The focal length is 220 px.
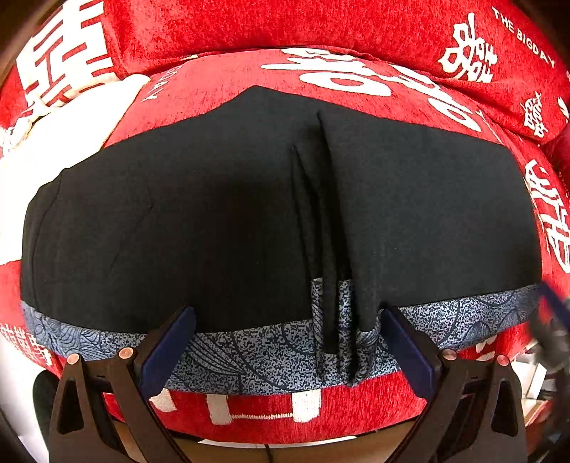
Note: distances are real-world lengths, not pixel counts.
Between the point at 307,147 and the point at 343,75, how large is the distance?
200 mm

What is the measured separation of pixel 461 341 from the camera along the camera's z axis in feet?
0.324

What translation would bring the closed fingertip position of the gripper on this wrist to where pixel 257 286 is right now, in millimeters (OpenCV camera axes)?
(-15, -12, -21)

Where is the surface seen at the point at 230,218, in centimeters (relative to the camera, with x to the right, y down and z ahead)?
(-3.1, -1.3, 11.9)

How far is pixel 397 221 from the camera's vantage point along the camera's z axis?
11.2 centimetres

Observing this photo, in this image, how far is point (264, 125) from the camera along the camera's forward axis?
0.137 meters

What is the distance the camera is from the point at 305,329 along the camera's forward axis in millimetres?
105

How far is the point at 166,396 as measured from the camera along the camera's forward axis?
0.115m

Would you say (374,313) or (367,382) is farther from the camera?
(367,382)

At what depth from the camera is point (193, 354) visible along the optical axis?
10.1 cm

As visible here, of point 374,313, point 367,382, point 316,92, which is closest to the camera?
point 374,313

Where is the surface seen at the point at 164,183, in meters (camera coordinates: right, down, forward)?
(-0.079, -0.038, 0.123)

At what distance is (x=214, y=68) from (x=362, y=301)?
34.6 centimetres

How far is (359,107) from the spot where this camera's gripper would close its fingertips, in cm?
20.4

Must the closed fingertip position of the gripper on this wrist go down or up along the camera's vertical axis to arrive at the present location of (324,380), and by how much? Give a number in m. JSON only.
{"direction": "down", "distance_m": 0.041}

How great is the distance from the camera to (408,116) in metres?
0.198

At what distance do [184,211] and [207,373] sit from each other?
94mm

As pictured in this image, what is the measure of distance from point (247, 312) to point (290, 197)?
0.068 m

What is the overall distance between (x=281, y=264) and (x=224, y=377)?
0.071 meters

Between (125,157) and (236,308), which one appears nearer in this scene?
(236,308)

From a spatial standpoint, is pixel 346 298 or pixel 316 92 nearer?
pixel 346 298

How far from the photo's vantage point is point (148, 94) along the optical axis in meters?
0.220

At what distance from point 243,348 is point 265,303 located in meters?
0.027

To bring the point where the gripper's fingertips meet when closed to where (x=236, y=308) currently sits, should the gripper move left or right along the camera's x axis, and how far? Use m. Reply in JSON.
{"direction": "left", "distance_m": 0.025}

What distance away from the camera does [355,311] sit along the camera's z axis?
99mm

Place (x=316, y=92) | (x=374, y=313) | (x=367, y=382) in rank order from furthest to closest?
1. (x=316, y=92)
2. (x=367, y=382)
3. (x=374, y=313)

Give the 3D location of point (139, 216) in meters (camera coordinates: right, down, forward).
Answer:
(-0.094, -0.017, 0.117)
